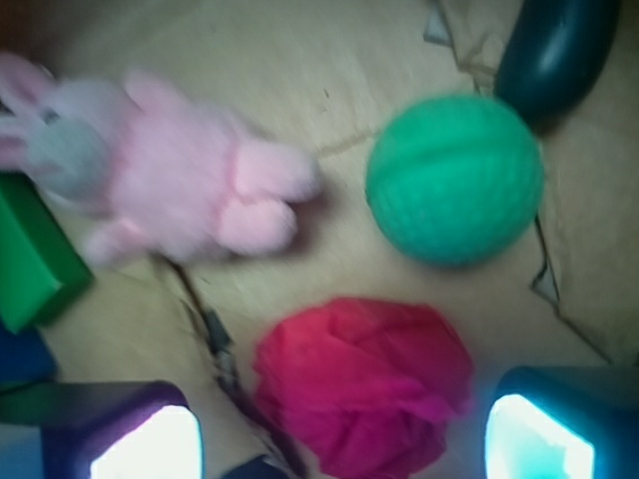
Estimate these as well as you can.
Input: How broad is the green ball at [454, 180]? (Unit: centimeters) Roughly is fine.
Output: about 4 centimeters
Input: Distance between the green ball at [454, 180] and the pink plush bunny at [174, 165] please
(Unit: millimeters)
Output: about 63 millimeters
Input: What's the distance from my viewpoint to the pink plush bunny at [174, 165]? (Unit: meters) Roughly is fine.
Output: about 0.09 meters
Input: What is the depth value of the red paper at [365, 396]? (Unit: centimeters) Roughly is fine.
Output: about 7 centimeters
